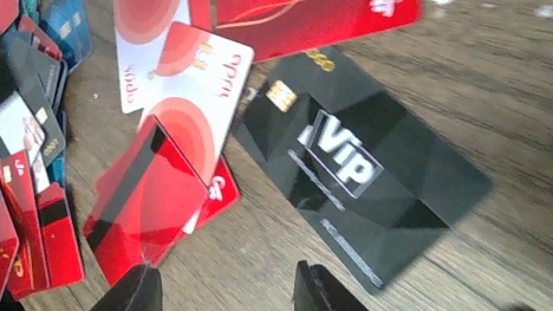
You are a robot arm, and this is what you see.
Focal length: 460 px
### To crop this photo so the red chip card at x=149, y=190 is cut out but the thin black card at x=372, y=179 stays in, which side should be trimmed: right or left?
Left.

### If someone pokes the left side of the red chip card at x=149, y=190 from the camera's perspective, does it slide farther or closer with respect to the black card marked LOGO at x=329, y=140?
Closer.

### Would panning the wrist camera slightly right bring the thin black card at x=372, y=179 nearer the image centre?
Yes.

